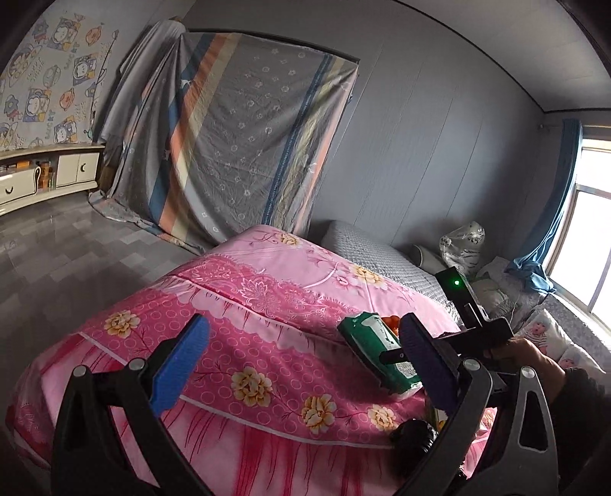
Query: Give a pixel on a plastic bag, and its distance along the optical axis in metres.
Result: 462,244, 1.72 m
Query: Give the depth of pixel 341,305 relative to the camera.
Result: approx. 0.46 m
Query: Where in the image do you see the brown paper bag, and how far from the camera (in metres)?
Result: no brown paper bag in this image
